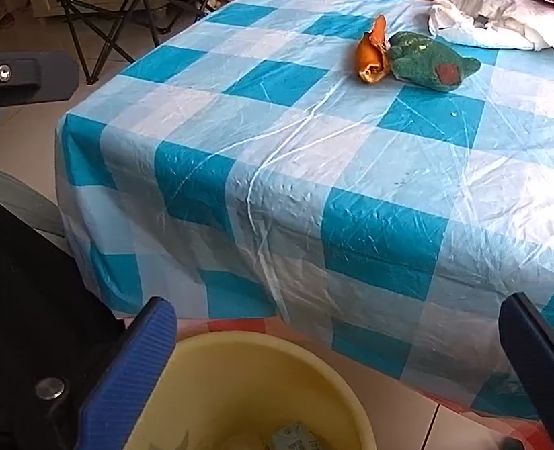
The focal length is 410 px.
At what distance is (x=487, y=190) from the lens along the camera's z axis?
0.559 feet

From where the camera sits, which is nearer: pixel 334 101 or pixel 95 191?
pixel 334 101

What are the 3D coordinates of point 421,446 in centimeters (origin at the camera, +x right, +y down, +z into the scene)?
(17.2, 28.9, 45.1)

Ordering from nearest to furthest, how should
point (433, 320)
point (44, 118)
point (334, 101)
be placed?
point (433, 320) < point (334, 101) < point (44, 118)

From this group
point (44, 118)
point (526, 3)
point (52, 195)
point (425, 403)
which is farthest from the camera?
point (44, 118)

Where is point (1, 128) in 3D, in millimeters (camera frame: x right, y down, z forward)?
(-1053, -324, 1273)

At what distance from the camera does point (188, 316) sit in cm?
32.6

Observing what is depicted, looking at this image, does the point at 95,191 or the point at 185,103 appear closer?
the point at 185,103

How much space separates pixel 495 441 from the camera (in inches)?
16.93

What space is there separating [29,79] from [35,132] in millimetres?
1305

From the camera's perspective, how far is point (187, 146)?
22.3 cm

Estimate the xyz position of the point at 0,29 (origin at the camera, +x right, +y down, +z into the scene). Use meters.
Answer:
(-2.262, -1.431, 2.462)

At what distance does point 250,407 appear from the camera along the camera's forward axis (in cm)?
43.4

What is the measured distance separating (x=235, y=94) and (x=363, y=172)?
0.11m

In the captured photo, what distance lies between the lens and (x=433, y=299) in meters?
0.19

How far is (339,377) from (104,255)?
0.666 feet

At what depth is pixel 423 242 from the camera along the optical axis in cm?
16.6

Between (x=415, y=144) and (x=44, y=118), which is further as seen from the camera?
(x=44, y=118)

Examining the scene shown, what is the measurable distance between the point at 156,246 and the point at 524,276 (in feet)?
0.81

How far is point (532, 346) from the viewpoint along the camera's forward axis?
0.266 ft

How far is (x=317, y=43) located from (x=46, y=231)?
37.1 centimetres

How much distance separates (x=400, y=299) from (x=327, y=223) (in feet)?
0.19

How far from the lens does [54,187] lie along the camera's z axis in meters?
0.96
